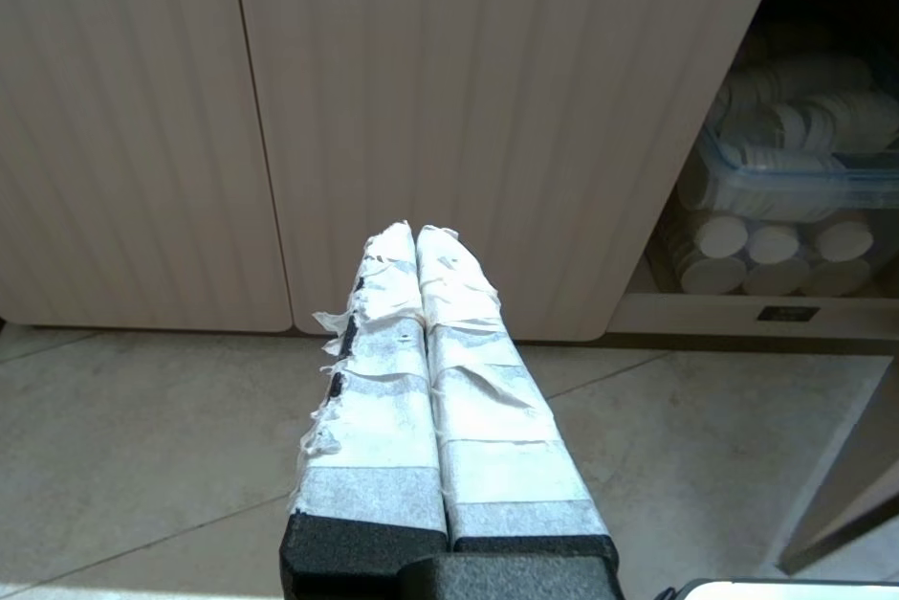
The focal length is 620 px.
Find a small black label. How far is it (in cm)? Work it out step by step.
Position in the image: (776, 313)
Endpoints: (759, 314), (815, 314)
Apparent size = 815 − 759 = 56 px
Actual size ≈ 7.0 cm
Depth = focal length × actual size / apparent size = 620 × 7.0 / 56 = 77.5 cm
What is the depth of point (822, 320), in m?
0.812
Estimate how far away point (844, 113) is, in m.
0.761
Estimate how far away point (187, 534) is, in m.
0.729
